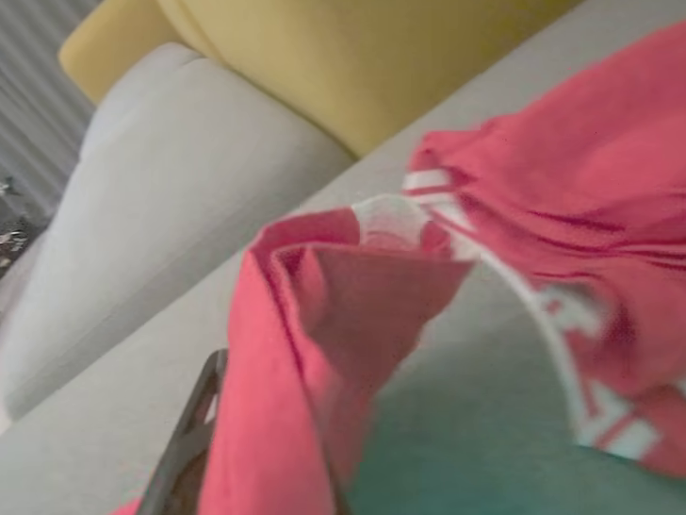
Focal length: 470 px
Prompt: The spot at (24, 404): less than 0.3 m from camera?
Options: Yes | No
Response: No

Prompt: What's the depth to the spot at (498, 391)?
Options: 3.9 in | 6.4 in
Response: 6.4 in

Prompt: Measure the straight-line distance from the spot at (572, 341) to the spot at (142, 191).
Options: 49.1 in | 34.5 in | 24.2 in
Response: 24.2 in

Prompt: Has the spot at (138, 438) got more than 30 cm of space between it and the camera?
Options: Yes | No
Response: No

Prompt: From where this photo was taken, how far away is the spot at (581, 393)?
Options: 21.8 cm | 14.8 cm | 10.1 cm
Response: 14.8 cm

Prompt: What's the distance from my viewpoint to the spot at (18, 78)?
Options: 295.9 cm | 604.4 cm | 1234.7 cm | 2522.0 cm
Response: 295.9 cm

